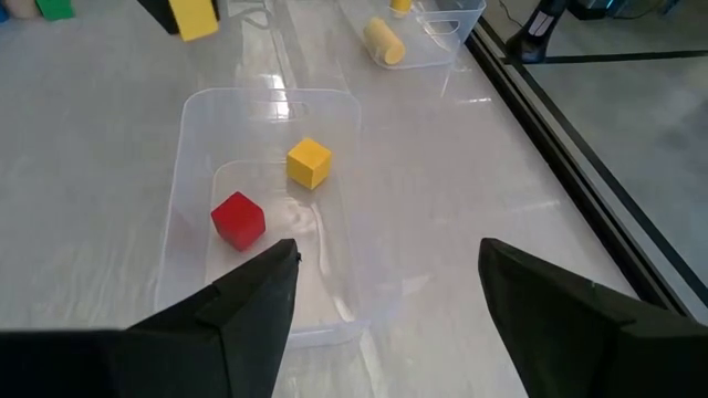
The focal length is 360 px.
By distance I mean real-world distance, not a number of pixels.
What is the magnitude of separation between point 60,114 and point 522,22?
305.9 cm

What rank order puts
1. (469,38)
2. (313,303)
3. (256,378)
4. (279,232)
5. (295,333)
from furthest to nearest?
1. (469,38)
2. (279,232)
3. (313,303)
4. (295,333)
5. (256,378)

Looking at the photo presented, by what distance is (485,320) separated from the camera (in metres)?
0.294

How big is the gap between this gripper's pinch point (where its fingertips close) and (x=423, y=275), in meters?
0.211

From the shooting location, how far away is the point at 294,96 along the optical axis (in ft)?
1.045

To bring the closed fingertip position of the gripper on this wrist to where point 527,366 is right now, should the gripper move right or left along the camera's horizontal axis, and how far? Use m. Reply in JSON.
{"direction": "right", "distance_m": 0.029}

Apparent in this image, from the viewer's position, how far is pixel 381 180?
0.362 metres

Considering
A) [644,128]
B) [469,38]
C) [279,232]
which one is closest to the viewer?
[279,232]

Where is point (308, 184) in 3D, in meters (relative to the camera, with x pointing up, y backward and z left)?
(0.015, -0.335, 0.042)

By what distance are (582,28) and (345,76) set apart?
3.086m

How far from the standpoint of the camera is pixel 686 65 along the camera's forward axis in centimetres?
256.4

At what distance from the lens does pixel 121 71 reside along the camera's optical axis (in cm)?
39.9

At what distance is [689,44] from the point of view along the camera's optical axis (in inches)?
108.51

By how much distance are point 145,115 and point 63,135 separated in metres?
0.073

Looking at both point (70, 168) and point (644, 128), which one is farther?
point (644, 128)

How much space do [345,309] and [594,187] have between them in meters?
0.293

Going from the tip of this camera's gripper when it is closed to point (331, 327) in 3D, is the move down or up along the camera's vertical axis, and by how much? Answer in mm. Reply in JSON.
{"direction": "down", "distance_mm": 76}

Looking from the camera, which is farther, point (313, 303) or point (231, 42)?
point (231, 42)

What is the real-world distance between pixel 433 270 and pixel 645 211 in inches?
74.50

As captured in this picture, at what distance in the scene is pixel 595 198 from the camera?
364mm

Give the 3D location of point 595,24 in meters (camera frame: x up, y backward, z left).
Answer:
(1.362, -2.762, -1.883)

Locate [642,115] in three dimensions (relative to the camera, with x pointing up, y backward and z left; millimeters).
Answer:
(509, -2134, -1733)

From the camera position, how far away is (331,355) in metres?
0.262

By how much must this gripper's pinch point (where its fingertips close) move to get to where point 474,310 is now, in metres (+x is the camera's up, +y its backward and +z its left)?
(-0.072, -0.188, -0.090)

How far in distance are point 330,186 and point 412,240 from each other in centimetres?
9.3

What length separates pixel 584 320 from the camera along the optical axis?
62 millimetres

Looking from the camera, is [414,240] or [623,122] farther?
[623,122]
